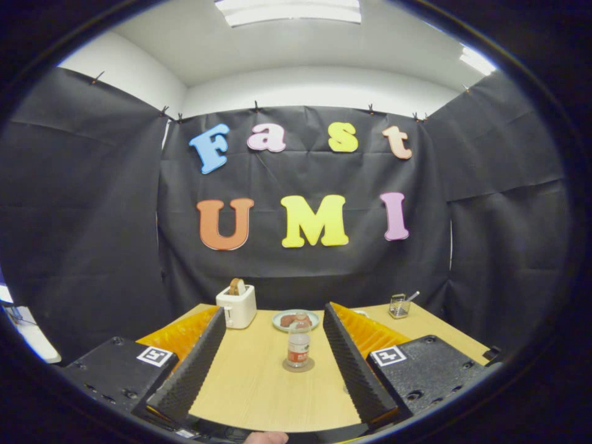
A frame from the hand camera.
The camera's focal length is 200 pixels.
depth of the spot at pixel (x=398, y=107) 130.7 cm.
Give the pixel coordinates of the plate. (x=276, y=322)
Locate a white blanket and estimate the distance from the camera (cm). Not in this picture.
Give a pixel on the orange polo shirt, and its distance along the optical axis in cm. No orange polo shirt in view.
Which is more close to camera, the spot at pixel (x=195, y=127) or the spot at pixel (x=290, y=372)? The spot at pixel (x=290, y=372).
